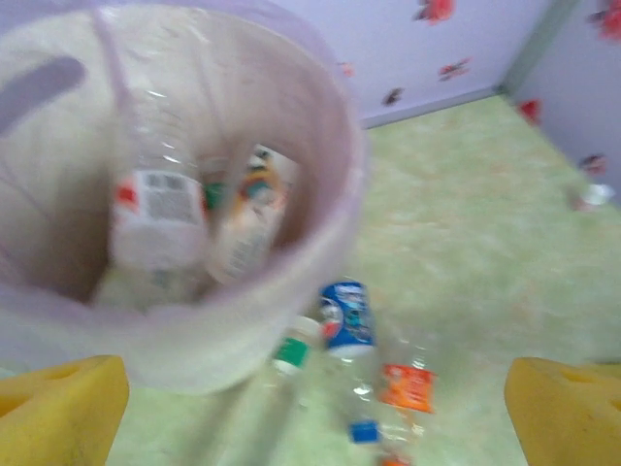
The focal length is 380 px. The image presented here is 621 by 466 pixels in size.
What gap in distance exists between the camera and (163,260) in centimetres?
26.5

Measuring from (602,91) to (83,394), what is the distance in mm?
896

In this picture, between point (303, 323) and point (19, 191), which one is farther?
point (303, 323)

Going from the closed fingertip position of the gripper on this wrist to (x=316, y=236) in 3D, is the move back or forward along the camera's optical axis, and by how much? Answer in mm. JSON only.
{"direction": "forward", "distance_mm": 109}

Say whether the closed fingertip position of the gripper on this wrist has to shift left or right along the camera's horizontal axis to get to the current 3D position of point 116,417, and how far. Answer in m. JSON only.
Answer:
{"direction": "left", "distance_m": 0.048}

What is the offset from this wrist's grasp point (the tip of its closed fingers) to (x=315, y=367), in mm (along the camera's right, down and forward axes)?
(5, 132, 362)

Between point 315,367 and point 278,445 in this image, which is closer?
point 278,445

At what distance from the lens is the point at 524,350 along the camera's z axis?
0.503m

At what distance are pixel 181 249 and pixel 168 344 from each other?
91 mm

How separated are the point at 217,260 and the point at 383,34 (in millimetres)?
469

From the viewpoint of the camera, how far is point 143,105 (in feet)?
1.173

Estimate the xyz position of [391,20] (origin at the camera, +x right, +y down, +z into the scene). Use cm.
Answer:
(12.2, -31.9, 57.1)

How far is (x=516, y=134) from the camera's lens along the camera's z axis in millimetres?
740

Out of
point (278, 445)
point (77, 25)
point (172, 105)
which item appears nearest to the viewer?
point (77, 25)

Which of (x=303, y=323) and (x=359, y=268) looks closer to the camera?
(x=303, y=323)

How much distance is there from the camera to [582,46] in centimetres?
69.7

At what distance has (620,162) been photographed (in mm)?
705

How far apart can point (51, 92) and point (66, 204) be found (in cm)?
10.1

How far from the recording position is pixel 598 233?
63.1 centimetres

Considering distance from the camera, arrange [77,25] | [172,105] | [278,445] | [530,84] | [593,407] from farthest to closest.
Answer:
[530,84] → [278,445] → [172,105] → [77,25] → [593,407]

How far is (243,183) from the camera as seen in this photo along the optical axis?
1.031 ft

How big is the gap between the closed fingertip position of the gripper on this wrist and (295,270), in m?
0.104

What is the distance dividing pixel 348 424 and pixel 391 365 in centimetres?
8.4

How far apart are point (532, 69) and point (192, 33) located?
75.6 centimetres

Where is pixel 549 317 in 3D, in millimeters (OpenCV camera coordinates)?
(339, 121, 535)

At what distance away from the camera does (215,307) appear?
7.18 inches

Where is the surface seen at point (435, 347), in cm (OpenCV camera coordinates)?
(16.1, 14.8, 49.0)
